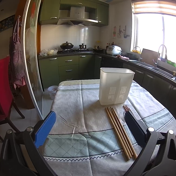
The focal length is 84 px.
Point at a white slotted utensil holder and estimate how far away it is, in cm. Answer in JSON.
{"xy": [116, 86], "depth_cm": 32.6}
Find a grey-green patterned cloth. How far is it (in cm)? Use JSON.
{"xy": [77, 105], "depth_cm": 36.3}
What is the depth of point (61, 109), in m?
0.337
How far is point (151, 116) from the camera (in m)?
0.298
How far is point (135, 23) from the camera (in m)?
1.235
